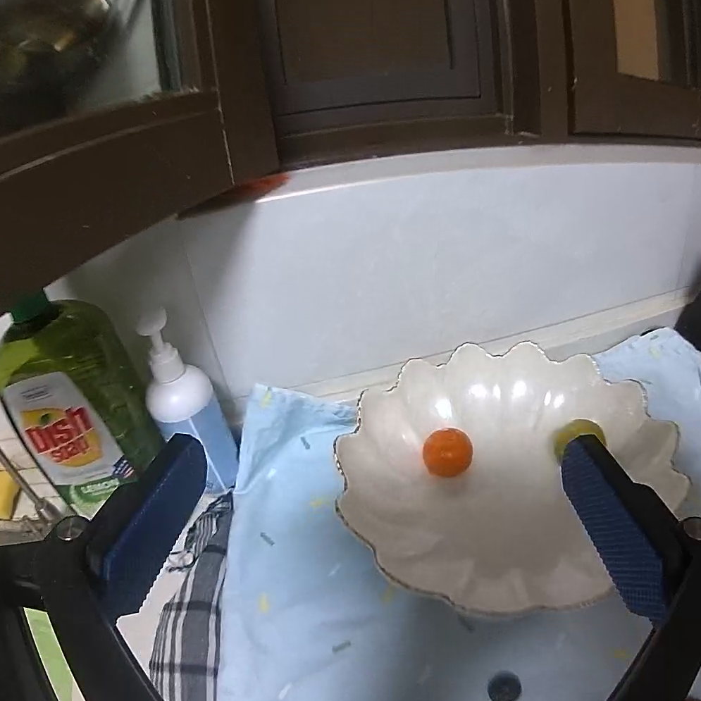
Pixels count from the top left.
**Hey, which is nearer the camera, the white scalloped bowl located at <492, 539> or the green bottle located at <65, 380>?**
green bottle

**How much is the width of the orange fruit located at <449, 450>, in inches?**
1.8

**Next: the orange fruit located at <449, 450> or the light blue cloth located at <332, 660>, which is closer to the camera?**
light blue cloth

